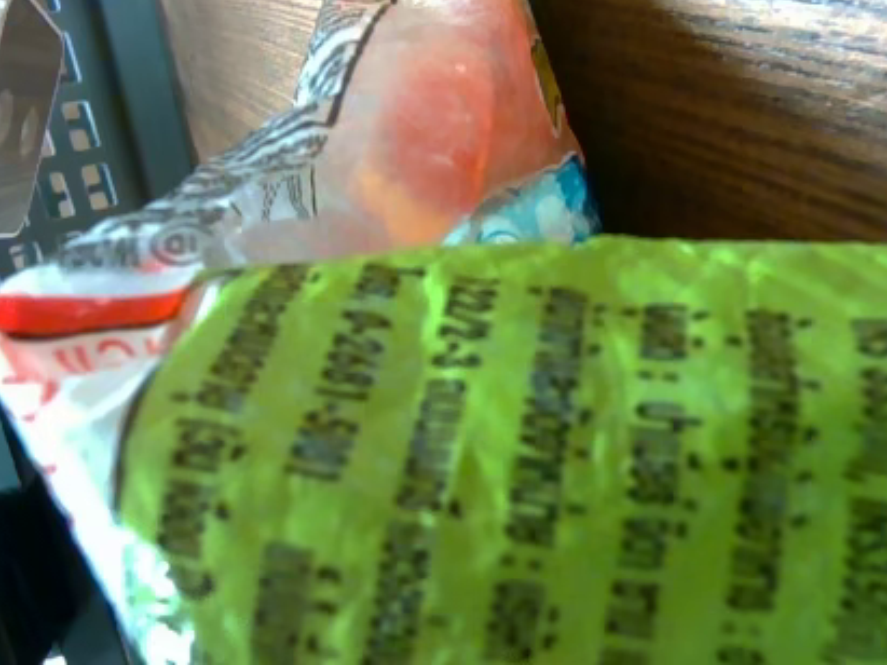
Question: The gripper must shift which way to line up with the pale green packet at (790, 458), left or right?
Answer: right

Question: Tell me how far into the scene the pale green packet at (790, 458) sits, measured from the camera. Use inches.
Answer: 1.7 inches

